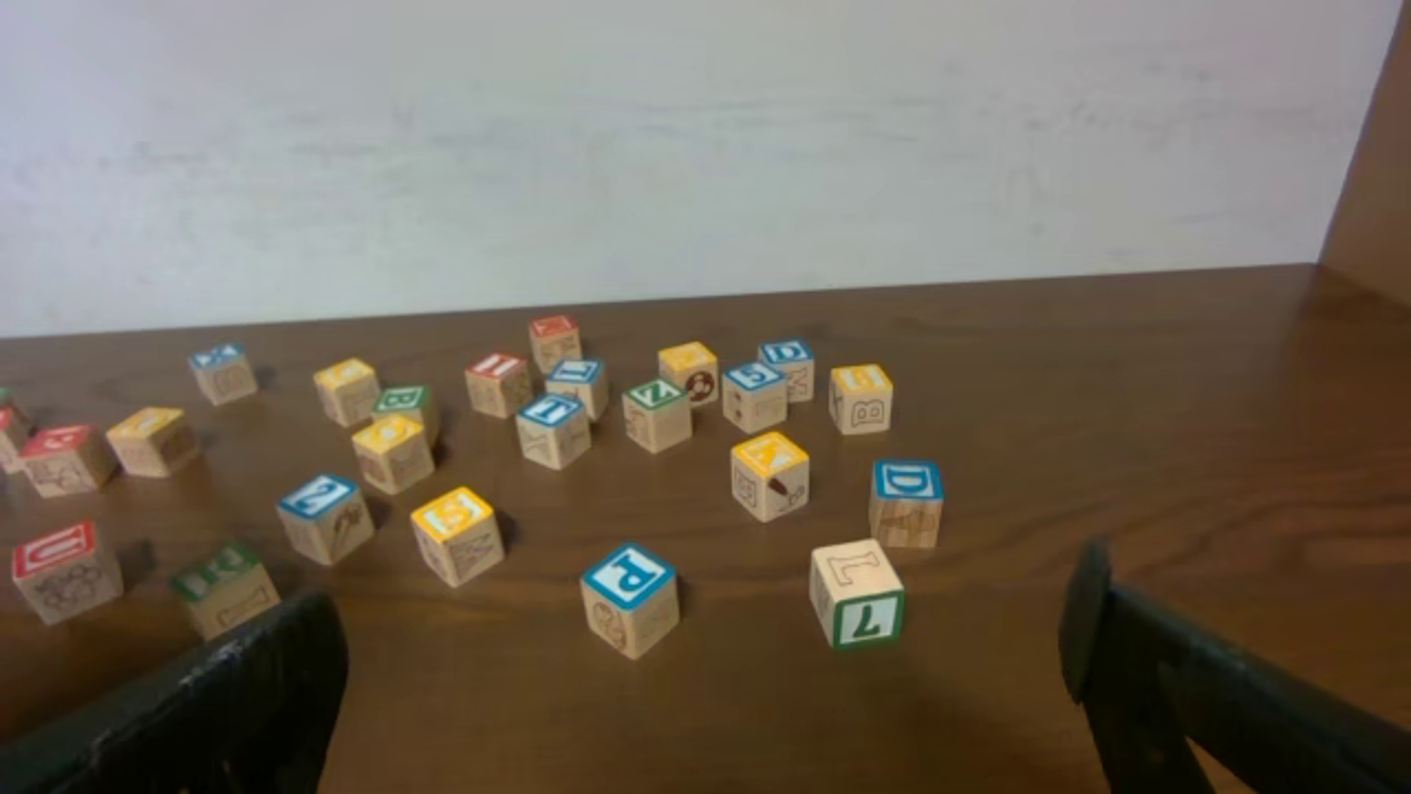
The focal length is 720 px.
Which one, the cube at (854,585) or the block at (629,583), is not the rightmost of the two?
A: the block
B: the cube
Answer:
A
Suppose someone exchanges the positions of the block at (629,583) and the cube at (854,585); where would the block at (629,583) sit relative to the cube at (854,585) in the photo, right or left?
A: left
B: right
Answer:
B
